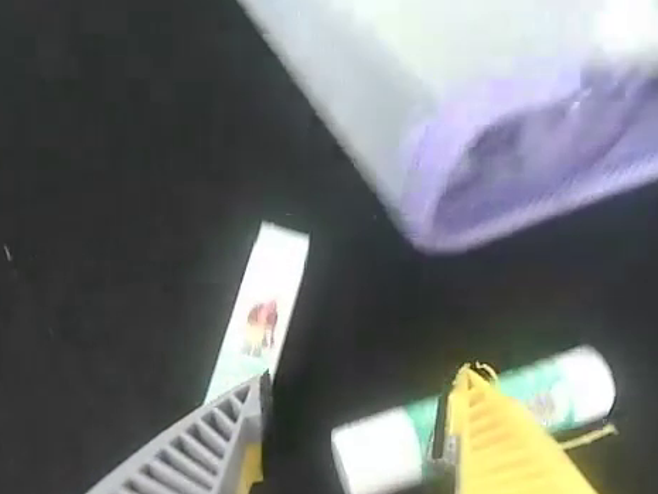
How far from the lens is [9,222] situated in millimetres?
220

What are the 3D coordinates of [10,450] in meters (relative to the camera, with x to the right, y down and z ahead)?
(-0.093, 0.060, 0.188)

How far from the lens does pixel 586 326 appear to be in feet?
0.68

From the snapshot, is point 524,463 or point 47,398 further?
point 47,398

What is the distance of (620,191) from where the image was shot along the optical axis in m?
0.23

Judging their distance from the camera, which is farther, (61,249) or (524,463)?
(61,249)

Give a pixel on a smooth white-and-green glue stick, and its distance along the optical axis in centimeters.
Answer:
[552,387], 18.5 centimeters

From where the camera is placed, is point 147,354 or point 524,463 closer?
point 524,463

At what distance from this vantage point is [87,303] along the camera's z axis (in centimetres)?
20.8

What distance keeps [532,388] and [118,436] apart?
0.403 feet

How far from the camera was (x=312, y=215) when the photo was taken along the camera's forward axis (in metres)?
0.22

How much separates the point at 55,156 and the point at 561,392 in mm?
186

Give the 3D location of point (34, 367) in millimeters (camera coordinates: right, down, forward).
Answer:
(-91, 37, 199)

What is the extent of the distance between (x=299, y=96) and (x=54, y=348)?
122 mm

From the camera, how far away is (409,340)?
0.20m

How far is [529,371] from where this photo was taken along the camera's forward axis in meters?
0.19

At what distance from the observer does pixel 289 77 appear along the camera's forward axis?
247mm

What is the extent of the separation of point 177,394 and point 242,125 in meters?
0.10
